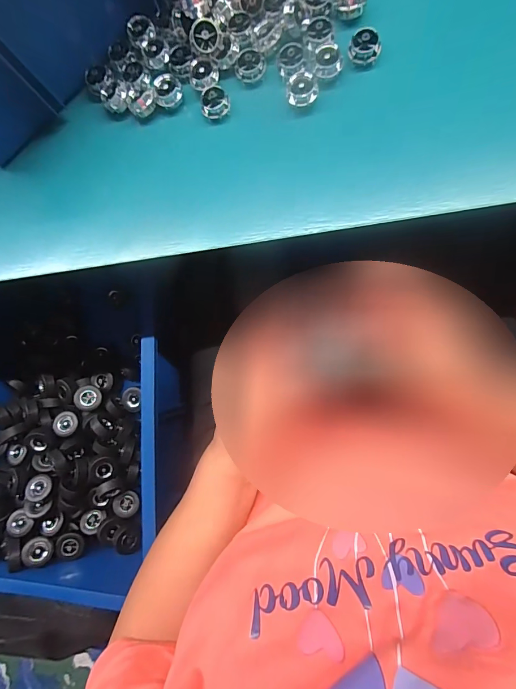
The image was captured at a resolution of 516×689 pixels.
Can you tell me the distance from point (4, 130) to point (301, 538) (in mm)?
406

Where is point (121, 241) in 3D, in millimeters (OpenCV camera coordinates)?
(-119, -90, 315)

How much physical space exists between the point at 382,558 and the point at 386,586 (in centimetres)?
1.5

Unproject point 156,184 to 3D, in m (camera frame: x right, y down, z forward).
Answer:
(-0.091, -0.142, 0.321)

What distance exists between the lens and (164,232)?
1.017 ft

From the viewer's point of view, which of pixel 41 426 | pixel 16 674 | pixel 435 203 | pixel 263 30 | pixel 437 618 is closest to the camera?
pixel 437 618

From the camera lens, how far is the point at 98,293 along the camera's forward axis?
550 mm

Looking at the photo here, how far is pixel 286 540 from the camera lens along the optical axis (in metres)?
0.228

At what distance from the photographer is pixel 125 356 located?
0.543m

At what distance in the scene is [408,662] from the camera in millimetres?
150

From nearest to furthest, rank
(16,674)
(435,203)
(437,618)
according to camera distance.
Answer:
(437,618)
(435,203)
(16,674)

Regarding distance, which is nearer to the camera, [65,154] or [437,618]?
[437,618]

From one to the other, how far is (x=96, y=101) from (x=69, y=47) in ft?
0.130

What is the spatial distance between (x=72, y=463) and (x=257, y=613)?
0.400m

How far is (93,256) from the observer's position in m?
0.316

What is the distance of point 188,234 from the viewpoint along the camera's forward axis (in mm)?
308

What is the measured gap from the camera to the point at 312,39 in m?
0.293

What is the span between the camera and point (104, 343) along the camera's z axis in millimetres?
551

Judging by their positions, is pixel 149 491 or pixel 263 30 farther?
pixel 149 491

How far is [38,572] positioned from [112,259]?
468 millimetres

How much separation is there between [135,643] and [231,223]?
1.092 ft

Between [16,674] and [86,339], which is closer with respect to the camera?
[86,339]

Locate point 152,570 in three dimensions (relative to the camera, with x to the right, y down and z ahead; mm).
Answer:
(-89, 190, 303)
